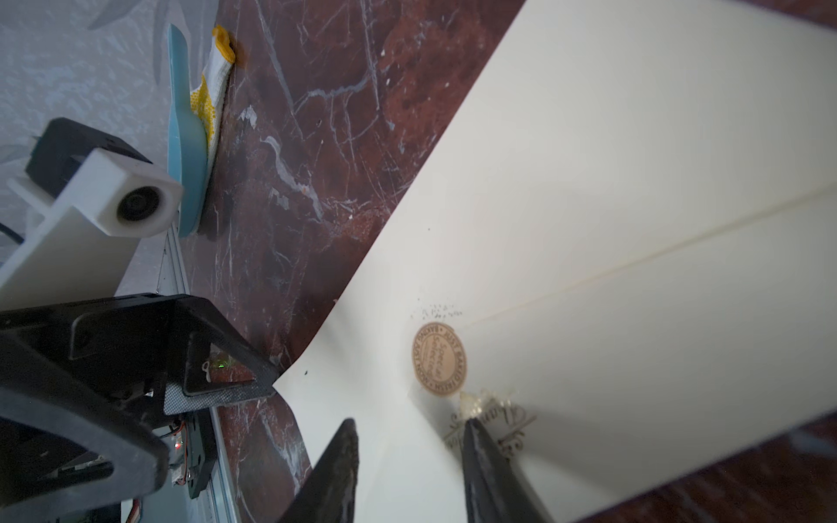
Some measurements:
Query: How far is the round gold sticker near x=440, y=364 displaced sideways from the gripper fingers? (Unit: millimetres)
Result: right by 11 mm
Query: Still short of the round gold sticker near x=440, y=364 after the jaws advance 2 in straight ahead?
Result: no
